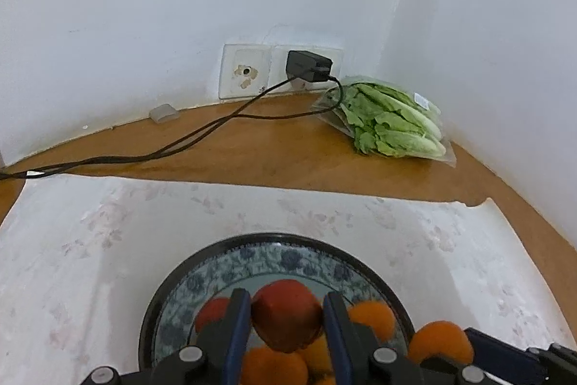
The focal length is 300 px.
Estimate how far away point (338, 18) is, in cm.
44.9
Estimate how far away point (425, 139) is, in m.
0.398
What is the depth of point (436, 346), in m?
0.122
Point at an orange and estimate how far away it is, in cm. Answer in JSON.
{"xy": [445, 338], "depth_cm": 12.3}
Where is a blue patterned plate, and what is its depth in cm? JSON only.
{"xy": [249, 261], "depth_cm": 20.8}
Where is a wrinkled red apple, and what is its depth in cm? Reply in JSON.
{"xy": [286, 316], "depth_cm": 11.7}
